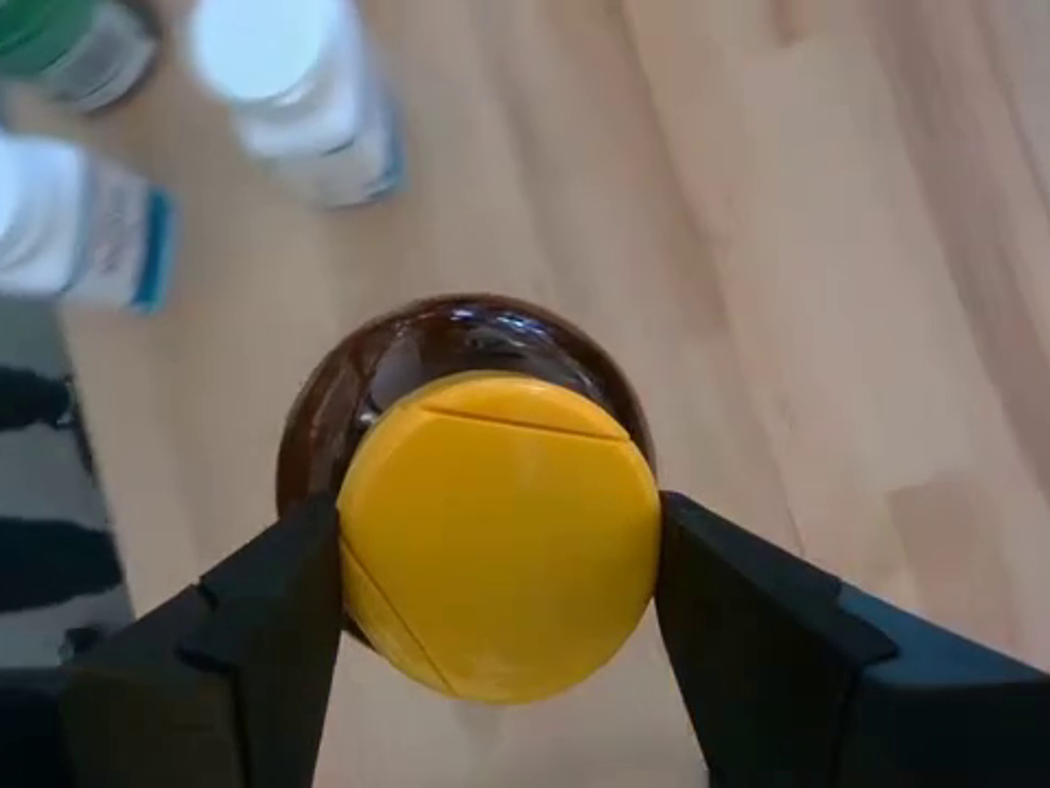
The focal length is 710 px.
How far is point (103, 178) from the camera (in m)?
0.236
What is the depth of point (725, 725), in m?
0.081
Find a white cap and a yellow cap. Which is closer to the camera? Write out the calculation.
White cap: pixel (259, 40), depth ≈ 18.2 cm
Yellow cap: pixel (497, 493), depth ≈ 9.5 cm
Compare the depths: 9.5 < 18.2
Closer: yellow cap
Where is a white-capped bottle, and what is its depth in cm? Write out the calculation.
Location: (27, 209)
Endpoints: (23, 294), (55, 140)
Apparent size = √((55 - 23)² + (294 - 140)²) = 157 px
Real size ≈ 5.0 cm
Depth = focal length × real size / apparent size = 710 × 5.0 / 157 = 22.6 cm
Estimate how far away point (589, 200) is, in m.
0.395
